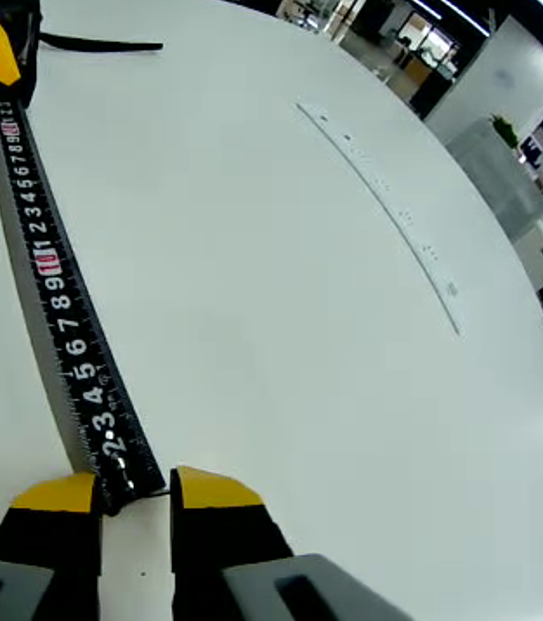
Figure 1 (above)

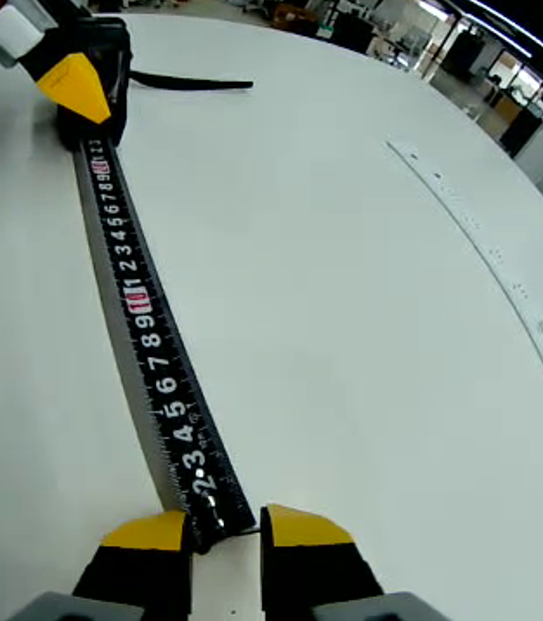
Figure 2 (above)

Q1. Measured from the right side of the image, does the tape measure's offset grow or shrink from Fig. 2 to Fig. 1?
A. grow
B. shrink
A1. A

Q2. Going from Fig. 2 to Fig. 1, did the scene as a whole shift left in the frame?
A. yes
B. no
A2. A

